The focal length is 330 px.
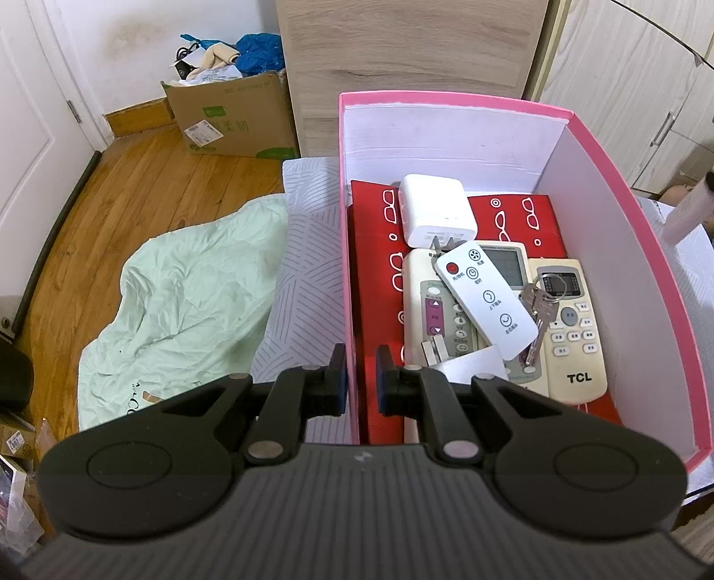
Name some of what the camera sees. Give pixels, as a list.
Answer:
- pink box [346, 250]

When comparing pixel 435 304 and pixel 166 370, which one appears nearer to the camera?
pixel 435 304

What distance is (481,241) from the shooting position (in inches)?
9.88

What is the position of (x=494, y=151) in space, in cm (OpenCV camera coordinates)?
(12.0, -10.9, 26.4)

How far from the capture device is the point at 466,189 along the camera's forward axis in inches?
11.80

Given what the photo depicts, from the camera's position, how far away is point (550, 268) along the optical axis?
24.2 cm

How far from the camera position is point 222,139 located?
0.786 m

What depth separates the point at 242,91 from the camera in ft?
2.073

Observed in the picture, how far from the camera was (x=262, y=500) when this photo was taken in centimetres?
4.5

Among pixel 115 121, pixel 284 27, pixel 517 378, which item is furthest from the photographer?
pixel 115 121

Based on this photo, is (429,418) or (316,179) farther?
(316,179)

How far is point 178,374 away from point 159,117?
940mm

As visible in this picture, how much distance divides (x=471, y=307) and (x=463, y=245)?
45mm

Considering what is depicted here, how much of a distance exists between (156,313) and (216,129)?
1.606 feet

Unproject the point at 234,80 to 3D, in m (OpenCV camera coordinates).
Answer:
(-0.274, -0.429, 0.606)

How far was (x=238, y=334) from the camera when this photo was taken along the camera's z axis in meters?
0.578

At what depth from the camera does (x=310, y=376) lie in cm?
9.6

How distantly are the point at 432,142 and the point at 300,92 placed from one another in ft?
1.391
